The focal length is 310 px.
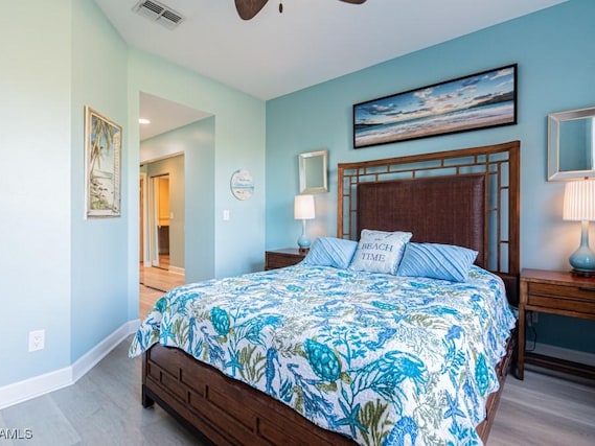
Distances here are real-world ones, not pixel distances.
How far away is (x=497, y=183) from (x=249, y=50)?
2.58 m

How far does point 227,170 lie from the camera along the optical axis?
3998 millimetres

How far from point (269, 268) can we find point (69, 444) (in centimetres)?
245

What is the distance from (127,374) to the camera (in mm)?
2290

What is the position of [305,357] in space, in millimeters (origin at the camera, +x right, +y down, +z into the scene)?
(29, 474, 1105)

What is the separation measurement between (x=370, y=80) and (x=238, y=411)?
3294mm

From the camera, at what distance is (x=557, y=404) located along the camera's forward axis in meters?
1.94

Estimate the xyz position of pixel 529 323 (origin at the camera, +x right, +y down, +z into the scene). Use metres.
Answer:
(1.88, 0.82, 2.57)

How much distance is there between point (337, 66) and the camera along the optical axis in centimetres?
340

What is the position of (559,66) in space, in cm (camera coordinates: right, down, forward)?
(200, -120, 242)

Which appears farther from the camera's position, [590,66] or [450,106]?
[450,106]

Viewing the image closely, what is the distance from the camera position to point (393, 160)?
3.14m

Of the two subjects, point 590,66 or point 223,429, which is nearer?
point 223,429

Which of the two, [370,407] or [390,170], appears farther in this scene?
[390,170]

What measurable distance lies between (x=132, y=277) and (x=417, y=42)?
3566 mm

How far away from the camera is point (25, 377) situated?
1.97 metres

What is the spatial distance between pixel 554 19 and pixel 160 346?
11.9 feet

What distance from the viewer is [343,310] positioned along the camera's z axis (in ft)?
4.71

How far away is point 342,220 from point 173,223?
3.84 m

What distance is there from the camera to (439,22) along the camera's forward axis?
8.65 ft

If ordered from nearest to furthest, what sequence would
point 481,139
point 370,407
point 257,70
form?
point 370,407 < point 481,139 < point 257,70

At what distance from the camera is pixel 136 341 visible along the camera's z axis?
1.85 m

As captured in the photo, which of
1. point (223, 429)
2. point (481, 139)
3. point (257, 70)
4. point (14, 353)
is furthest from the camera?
point (257, 70)
